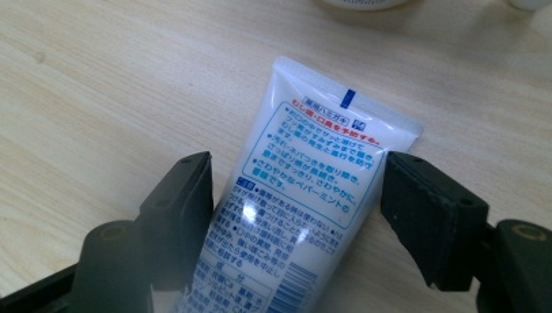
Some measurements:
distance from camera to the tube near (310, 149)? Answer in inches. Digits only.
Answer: 4.2
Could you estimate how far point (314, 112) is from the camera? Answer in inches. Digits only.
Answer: 4.5
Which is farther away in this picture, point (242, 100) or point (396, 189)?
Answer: point (242, 100)
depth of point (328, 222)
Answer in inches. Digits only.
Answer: 3.7
